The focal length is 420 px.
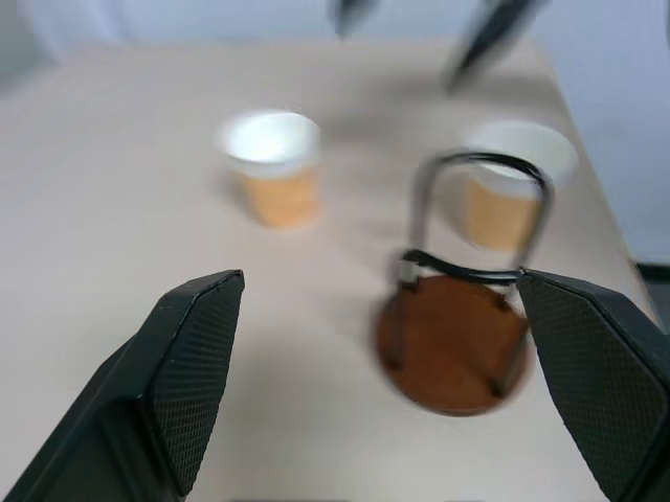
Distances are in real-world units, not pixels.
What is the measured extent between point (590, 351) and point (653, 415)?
0.015 m

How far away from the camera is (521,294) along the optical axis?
0.103m

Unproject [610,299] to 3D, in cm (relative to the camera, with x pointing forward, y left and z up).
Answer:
(7.4, -5.0, -0.9)

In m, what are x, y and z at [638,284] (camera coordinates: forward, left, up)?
(0.302, -0.224, -0.024)

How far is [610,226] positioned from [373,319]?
22.1 cm

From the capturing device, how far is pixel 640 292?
11.69 inches

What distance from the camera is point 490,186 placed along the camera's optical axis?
0.289 m

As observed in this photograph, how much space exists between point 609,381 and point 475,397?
189 mm

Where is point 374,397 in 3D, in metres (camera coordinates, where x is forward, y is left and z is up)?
(0.256, -0.024, -0.090)

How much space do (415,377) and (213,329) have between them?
198 millimetres

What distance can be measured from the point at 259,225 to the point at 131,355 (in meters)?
0.315

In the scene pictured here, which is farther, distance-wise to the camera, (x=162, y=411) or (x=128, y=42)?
(x=128, y=42)

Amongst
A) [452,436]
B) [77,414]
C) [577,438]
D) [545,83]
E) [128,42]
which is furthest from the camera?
[128,42]

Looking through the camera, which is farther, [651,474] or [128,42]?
[128,42]

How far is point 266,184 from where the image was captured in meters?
0.326

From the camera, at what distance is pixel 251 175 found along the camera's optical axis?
12.62 inches

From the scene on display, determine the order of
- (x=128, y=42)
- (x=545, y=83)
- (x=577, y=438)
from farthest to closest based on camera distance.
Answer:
(x=128, y=42) > (x=545, y=83) > (x=577, y=438)

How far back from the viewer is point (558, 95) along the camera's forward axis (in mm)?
466

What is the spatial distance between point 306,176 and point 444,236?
0.125 meters

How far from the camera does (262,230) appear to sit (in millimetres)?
369

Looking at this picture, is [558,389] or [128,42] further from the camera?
[128,42]

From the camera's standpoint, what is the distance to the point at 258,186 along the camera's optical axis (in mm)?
331

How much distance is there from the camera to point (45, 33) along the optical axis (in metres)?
0.861
